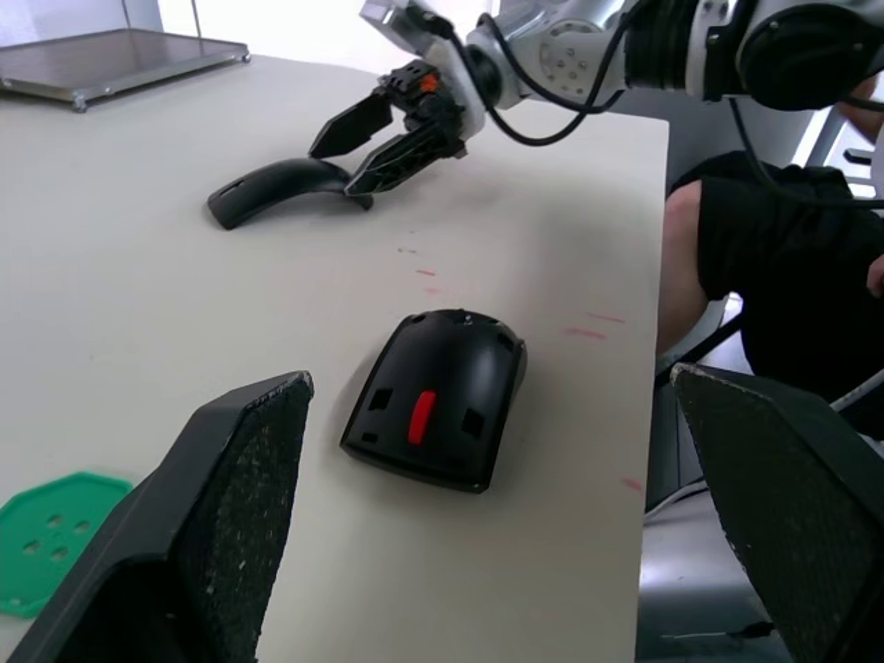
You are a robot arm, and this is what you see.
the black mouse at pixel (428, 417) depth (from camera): 0.197 m.
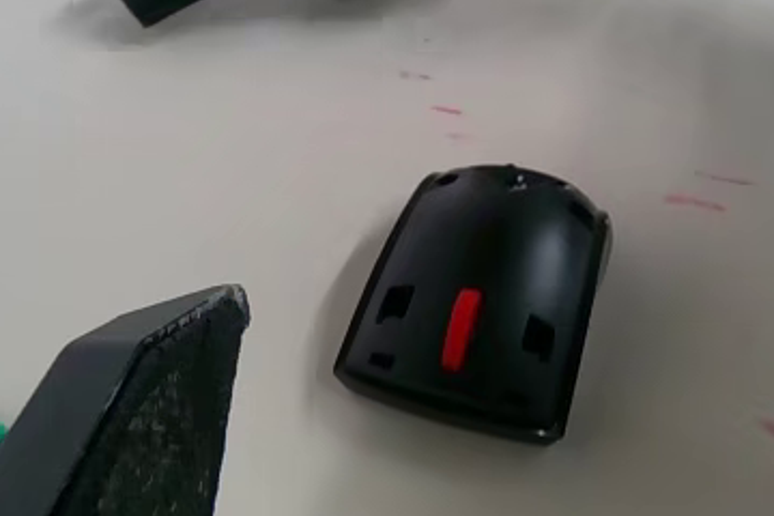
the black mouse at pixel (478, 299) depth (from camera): 0.206 m.
